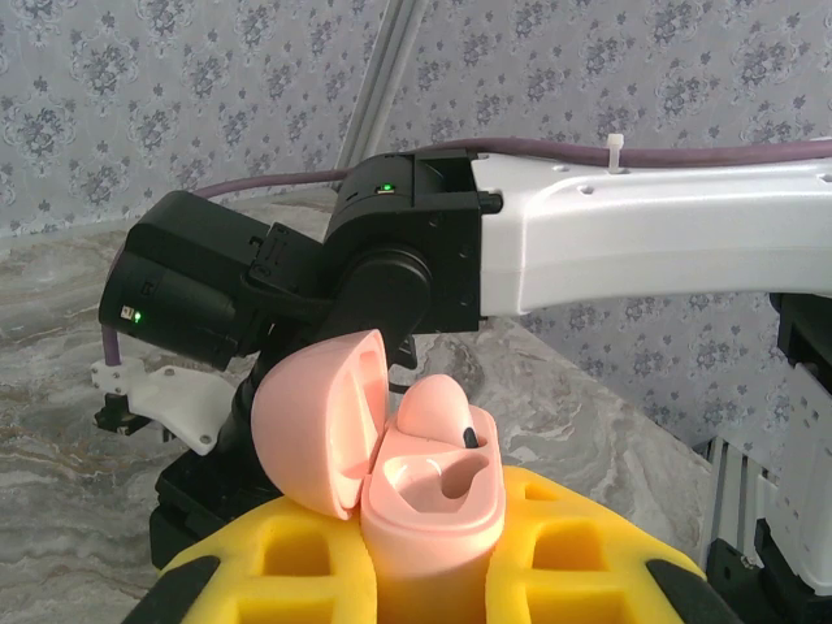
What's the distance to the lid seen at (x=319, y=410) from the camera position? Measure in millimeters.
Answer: roughly 67 millimeters
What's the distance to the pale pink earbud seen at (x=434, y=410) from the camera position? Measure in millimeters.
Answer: roughly 88 millimeters
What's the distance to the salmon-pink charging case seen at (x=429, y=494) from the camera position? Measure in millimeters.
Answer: roughly 77 millimeters
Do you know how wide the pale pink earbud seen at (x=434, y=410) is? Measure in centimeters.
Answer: roughly 1.2 centimeters
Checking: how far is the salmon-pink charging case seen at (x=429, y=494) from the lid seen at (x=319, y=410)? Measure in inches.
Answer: roughly 0.9 inches
